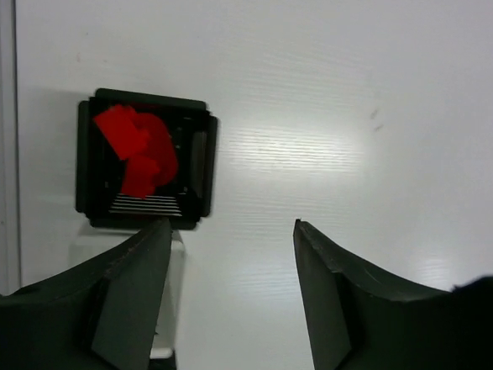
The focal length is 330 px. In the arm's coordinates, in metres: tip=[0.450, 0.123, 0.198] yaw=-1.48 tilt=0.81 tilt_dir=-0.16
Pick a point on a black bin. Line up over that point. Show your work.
Black bin: pixel (184, 201)
Where the gripper would land: (206, 203)
Offset right in the image ≈ -0.011 m
Offset up in the image ≈ -0.005 m
Image right, in the arm's axes = (cos(yaw), sin(yaw)) = (cos(-1.48), sin(-1.48)) = (0.091, -0.996)
Image up, in the arm's axes = (-sin(yaw), cos(yaw)) = (0.996, 0.091)
Move = offset right × image right + offset up × image up = -0.011 × (0.091, -0.996) + (-0.005) × (0.996, 0.091) = (-0.006, 0.011) m
Target = tip + move = (0.450, 0.123) + (-0.006, 0.011) = (0.444, 0.134) m
Distance to move = √((-0.006)² + 0.011²) = 0.013 m
Lined up already (within 0.02 m)? 0.013 < 0.02, so yes
